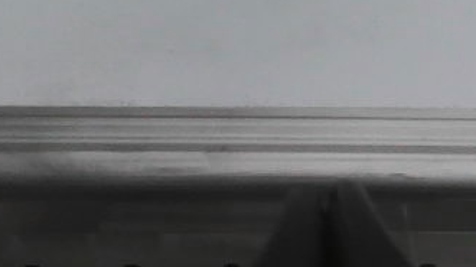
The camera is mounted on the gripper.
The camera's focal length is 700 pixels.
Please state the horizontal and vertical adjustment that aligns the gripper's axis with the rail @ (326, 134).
Shift 0.001 meters left and 0.020 meters down.
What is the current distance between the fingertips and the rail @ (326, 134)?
I'd put it at 0.078 meters.
